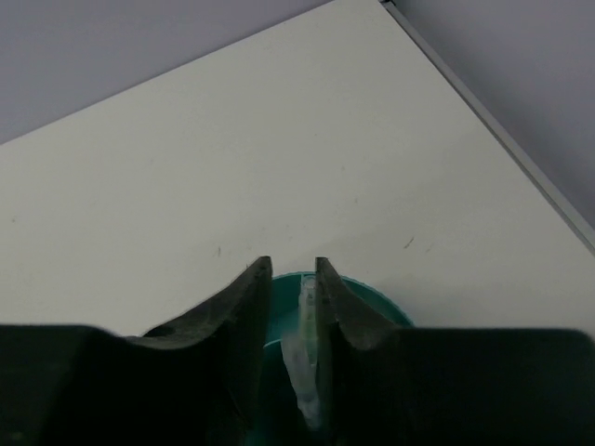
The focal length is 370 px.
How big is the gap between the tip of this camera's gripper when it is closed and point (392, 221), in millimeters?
202

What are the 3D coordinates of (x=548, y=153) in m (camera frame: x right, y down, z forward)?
(0.229, -0.063, 0.339)

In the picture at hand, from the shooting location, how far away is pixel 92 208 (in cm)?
41.4

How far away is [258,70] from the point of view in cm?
46.3

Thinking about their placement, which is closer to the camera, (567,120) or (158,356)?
(158,356)

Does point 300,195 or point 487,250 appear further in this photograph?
point 300,195

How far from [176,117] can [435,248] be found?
0.344 m

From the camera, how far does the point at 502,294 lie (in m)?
0.285

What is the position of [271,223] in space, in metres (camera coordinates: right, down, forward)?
(-0.034, 0.003, 0.357)

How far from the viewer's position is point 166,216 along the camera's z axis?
387 millimetres

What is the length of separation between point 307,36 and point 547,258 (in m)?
0.380

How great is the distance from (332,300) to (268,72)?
421 millimetres

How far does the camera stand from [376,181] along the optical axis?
35.4 cm

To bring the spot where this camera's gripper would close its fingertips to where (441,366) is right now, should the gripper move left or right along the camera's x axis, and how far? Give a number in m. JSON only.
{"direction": "right", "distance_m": 0.018}

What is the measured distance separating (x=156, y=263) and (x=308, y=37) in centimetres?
33.8

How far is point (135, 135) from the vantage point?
0.456 meters

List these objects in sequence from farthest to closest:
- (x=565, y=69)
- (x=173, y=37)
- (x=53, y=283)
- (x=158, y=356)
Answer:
(x=173, y=37), (x=53, y=283), (x=565, y=69), (x=158, y=356)

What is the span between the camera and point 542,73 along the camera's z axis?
319 mm

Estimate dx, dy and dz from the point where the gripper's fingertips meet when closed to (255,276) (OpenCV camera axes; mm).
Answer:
(-11, -1, -31)

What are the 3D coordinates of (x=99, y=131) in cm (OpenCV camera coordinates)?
(-27.1, -11.7, 47.4)

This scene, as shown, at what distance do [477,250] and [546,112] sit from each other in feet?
0.487

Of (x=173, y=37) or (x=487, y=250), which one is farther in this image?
(x=173, y=37)

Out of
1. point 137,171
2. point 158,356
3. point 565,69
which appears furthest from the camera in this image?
point 137,171

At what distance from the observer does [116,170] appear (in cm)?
43.4

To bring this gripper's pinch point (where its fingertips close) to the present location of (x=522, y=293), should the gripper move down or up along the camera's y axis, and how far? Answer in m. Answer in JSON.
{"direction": "down", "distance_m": 0.038}

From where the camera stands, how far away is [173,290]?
34.5cm

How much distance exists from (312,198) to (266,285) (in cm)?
22.3
